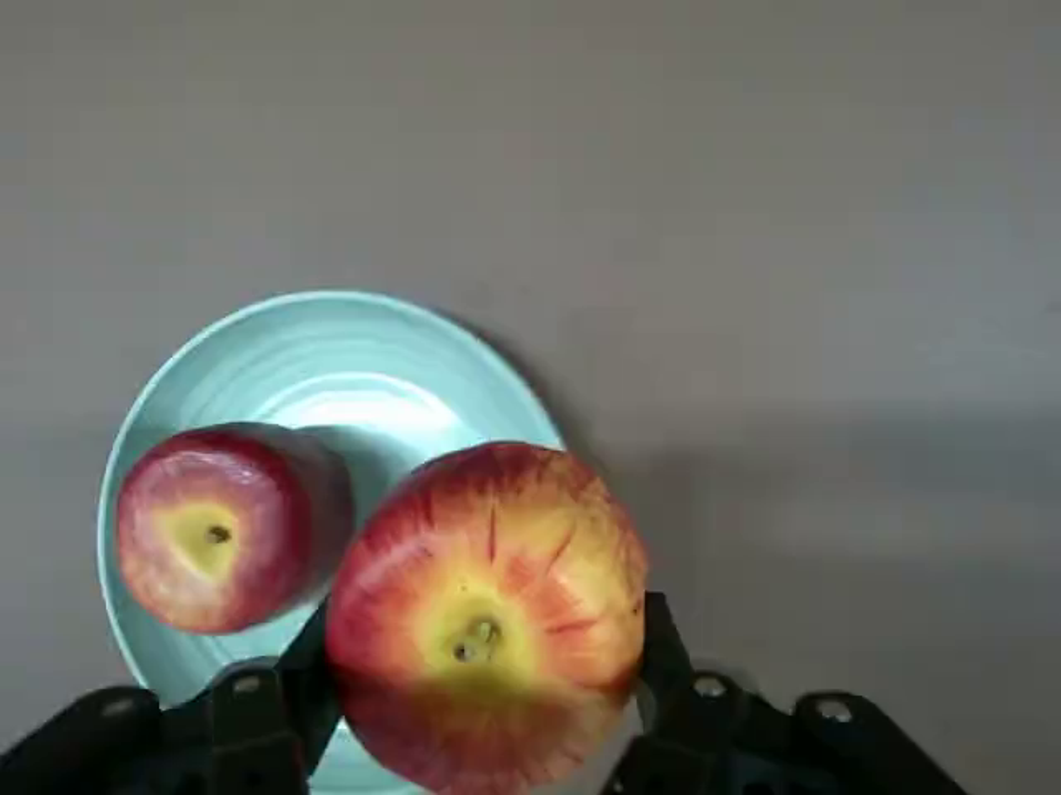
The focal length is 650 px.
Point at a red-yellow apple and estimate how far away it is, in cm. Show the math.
Position in the image: (484, 638)
Endpoints: (327, 618), (642, 618)
Size in pixels = 642 - 327 = 315 px
Actual size ≈ 6.0 cm
Distance from the camera = focal length * actual size / size in pixels = 650 * 6.0 / 315 = 12.4 cm
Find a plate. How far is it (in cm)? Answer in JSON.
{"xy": [388, 380], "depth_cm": 25.3}
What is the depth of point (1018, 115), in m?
0.23
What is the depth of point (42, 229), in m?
0.29
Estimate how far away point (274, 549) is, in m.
0.21
